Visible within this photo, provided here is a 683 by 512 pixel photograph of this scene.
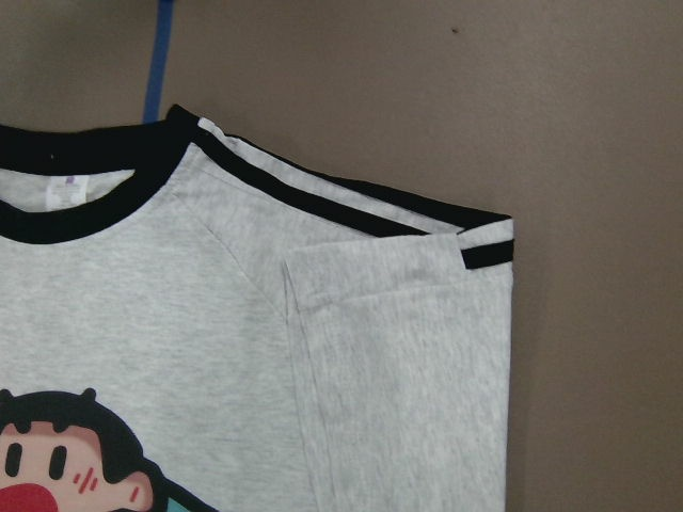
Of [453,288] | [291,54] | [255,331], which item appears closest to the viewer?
[453,288]

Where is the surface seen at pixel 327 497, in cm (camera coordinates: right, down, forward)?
(-0.8, 13.1, 26.6)

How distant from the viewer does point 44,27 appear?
1.072 feet

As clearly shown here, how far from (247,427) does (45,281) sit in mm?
153

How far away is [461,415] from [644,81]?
0.22m

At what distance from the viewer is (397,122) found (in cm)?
29.7

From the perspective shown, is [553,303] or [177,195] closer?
[553,303]

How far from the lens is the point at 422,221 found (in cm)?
28.4

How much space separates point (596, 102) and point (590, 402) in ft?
0.56

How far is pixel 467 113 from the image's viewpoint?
294 mm

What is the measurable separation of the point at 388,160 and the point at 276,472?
189mm

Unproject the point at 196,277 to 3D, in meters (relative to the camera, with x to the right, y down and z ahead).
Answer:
(-0.087, 0.014, 0.293)

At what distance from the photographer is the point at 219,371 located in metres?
0.28

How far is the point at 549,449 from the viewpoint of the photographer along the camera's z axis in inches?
10.36

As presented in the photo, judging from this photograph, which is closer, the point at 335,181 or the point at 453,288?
the point at 453,288

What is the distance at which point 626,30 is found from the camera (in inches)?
11.55

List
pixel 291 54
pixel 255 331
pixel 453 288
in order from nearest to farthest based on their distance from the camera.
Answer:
1. pixel 453 288
2. pixel 255 331
3. pixel 291 54

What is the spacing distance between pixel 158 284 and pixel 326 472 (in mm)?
145

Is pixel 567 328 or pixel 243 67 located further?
pixel 243 67

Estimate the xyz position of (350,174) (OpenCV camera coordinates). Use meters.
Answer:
(0.005, -0.048, 0.295)

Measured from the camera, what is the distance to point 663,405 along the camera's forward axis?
26.1 cm

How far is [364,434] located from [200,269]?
0.439 feet

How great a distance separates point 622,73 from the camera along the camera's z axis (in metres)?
0.29
